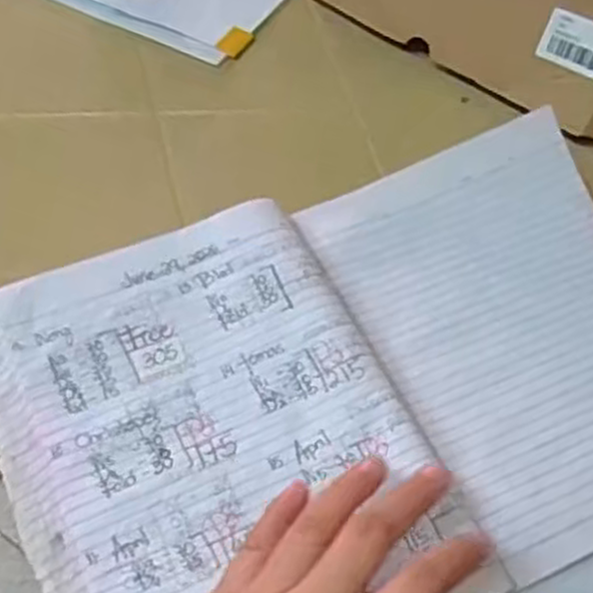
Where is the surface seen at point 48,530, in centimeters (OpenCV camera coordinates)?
(-11.8, 11.1, 36.7)

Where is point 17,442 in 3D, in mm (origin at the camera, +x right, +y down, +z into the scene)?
(-139, 73, 388)

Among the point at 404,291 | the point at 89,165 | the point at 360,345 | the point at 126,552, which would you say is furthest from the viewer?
the point at 89,165

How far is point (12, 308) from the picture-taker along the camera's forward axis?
0.418m

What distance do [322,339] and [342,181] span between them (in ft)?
0.514

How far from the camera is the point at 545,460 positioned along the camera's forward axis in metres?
0.399

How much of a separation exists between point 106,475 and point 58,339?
79mm

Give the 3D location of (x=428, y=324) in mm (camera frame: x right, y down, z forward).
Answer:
(75, 17, 446)

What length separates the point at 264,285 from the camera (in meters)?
0.430

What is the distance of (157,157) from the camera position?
51.8 centimetres

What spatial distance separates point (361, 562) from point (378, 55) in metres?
0.390

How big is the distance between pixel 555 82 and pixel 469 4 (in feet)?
0.258

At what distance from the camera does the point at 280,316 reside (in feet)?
1.380

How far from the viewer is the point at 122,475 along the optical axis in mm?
377

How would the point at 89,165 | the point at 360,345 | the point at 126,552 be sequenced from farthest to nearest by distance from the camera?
the point at 89,165 → the point at 360,345 → the point at 126,552

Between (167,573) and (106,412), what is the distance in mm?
88

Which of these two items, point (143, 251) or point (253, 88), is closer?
point (143, 251)

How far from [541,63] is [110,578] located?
41.4cm

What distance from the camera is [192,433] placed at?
1.280 ft

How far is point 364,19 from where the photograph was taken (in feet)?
1.914

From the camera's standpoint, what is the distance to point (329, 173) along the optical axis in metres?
0.534

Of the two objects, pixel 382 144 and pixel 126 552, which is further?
pixel 382 144

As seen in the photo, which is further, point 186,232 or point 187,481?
point 186,232
